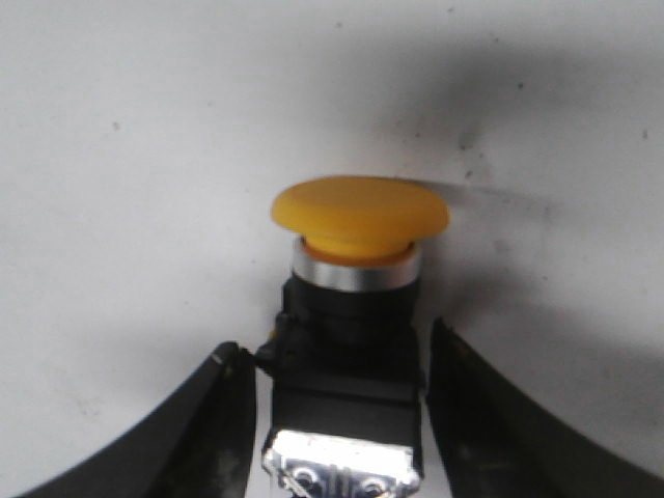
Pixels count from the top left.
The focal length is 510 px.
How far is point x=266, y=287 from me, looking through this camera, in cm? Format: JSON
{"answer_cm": 13.7}

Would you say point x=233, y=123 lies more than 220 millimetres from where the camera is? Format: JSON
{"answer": false}

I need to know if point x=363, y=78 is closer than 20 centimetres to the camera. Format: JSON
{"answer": true}

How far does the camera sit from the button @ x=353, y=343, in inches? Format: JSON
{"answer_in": 4.2}

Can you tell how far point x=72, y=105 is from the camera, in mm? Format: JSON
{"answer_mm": 132}

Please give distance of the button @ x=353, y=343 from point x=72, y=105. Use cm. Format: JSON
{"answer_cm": 9.4}

